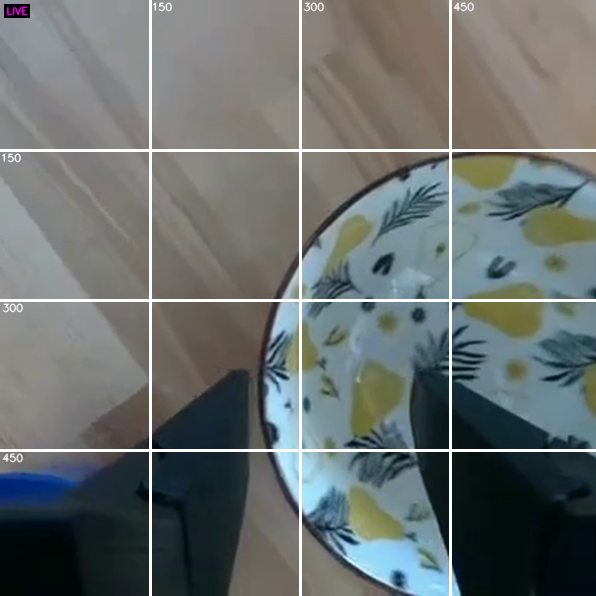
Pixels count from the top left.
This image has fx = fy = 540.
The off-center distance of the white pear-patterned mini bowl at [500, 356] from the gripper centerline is 2.3 in right.
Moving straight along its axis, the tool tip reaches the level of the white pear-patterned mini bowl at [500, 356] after 2.4 in.
